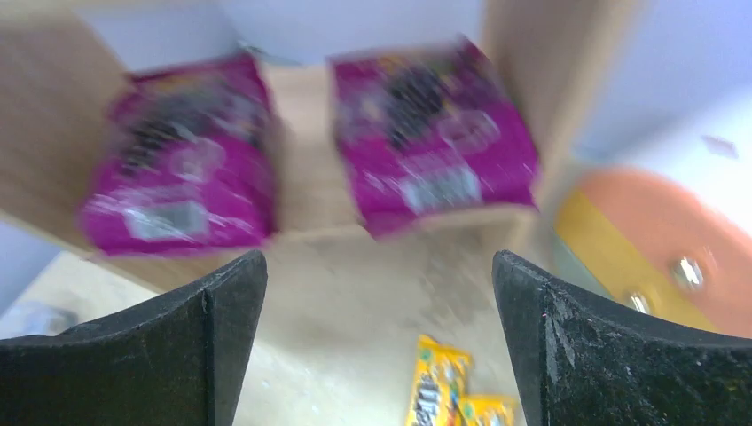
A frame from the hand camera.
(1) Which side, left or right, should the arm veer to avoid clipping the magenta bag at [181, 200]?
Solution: right
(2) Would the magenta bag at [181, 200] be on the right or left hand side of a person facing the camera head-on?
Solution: right
